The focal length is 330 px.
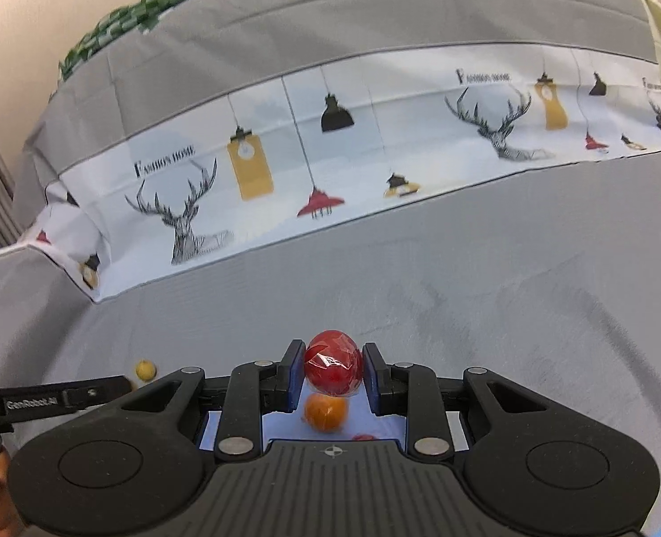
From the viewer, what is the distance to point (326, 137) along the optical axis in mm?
546

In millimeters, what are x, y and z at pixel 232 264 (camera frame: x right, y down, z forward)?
(-149, -7, 493)

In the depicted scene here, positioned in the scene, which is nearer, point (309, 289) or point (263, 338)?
point (263, 338)

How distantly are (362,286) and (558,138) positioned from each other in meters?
0.540

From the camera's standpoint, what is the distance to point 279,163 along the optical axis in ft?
1.840

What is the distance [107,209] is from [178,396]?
62.1 cm

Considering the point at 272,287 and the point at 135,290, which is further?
the point at 135,290

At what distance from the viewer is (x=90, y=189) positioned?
51.3 centimetres

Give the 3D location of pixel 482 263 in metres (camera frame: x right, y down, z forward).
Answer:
(0.181, -0.006, 0.368)

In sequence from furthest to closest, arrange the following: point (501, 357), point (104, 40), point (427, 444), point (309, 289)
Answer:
point (104, 40) → point (309, 289) → point (501, 357) → point (427, 444)

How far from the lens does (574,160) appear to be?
0.489m

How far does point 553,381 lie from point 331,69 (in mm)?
546

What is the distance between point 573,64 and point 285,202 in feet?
2.245

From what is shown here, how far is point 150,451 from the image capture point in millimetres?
50

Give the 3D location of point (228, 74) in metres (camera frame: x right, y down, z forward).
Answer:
(-0.178, -0.337, 0.489)

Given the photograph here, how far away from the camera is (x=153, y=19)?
438 millimetres

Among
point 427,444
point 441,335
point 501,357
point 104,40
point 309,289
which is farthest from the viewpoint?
point 104,40

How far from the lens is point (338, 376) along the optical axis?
0.125m

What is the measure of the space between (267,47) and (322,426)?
1.848 feet

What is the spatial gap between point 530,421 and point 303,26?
0.607m

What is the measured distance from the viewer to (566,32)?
0.435 meters

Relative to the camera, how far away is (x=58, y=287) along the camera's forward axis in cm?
42.1
